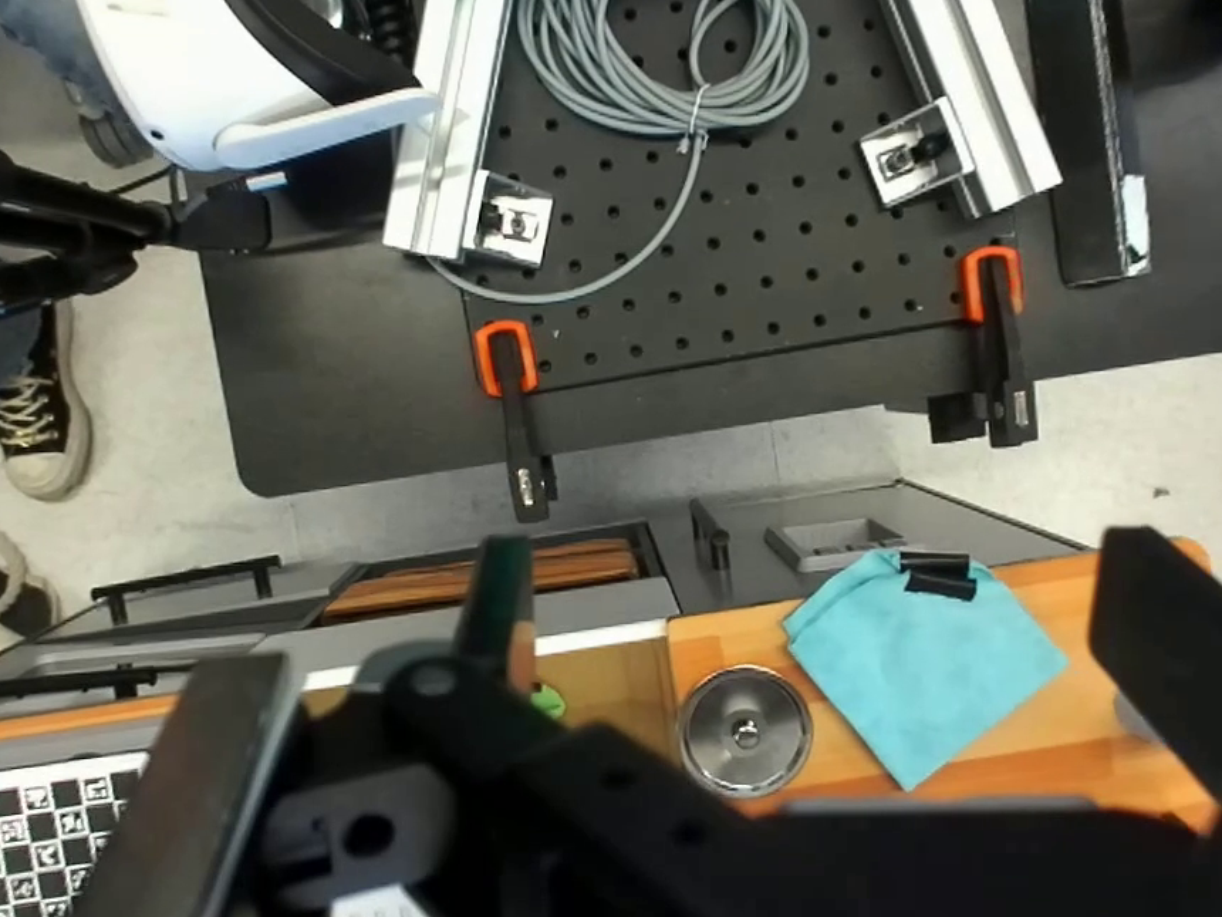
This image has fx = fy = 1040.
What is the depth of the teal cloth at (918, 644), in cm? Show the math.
Physical size ≈ 15.2 cm
Edge pixels: (852, 564), (988, 729)
Size in the image = √((988 − 852)² + (729 − 564)²) = 214 px
Distance from the camera = focal length × physical size / size in the image = 1040 × 15.2 / 214 = 73.9 cm
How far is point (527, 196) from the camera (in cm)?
56.7
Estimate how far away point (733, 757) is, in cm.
75.5
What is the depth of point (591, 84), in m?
0.566
